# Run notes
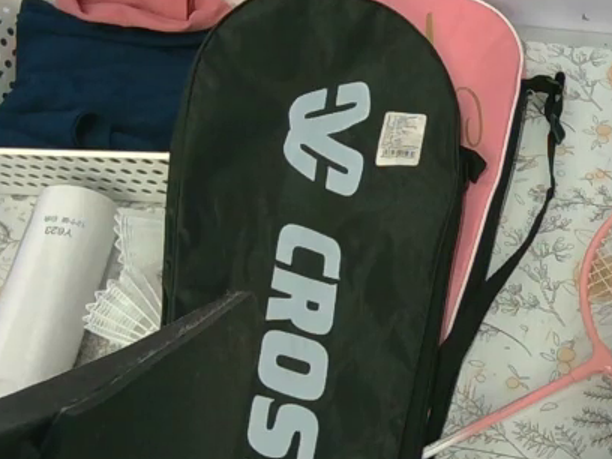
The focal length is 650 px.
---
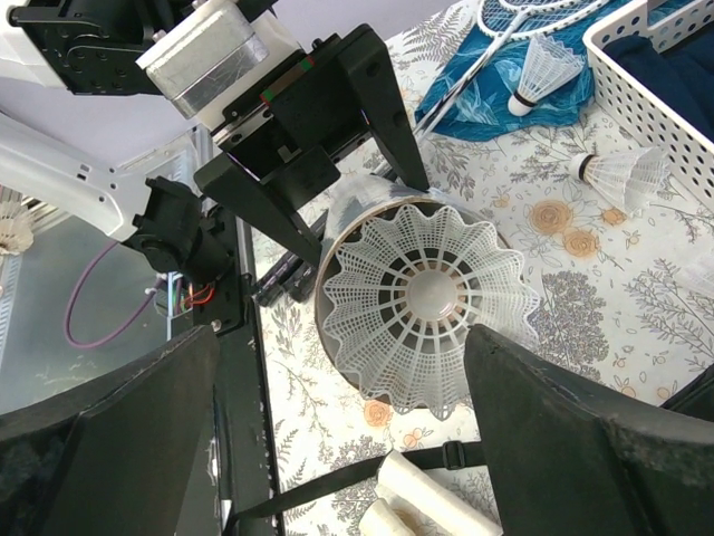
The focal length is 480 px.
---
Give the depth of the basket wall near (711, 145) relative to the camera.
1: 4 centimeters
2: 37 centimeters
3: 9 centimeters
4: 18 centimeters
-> 2
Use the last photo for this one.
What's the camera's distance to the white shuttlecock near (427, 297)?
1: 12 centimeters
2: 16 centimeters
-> 2
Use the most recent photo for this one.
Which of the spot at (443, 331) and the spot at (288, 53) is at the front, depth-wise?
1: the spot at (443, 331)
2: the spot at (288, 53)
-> 1
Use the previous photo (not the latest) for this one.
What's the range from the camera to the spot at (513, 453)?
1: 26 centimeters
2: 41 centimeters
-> 2
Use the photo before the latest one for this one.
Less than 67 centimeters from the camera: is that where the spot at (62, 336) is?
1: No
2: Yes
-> 2
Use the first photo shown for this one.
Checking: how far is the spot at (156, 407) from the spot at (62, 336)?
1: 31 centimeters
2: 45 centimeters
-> 2
